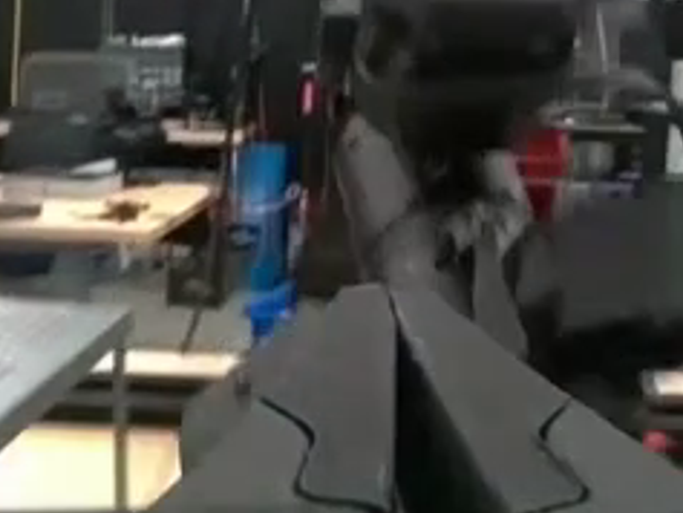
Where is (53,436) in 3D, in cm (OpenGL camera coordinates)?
(-21.5, -13.2, -69.7)

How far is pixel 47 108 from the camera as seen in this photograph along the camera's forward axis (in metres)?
2.74

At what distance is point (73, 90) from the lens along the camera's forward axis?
2.71 metres

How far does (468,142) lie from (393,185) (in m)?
0.03

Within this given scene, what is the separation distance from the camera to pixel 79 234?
183.4 centimetres

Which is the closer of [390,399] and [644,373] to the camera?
[390,399]

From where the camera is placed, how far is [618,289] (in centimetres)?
23.8

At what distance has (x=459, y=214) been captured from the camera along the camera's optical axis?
0.28 m

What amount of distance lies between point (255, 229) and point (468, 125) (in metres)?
3.61

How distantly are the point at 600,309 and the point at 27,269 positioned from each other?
91.83 inches

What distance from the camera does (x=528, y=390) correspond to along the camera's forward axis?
0.259ft

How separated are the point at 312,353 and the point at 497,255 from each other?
0.604 ft

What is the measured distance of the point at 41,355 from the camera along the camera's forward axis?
0.39 meters

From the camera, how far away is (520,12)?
0.24 m

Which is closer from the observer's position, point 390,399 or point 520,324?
point 390,399

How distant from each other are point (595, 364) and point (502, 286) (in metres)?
0.03

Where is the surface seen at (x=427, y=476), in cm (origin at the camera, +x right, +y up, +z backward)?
(0.8, -2.0, -8.6)

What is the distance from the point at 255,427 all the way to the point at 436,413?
0.02m

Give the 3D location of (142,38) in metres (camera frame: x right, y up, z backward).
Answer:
(-1.002, 1.095, -4.570)

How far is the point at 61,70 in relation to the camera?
2845mm
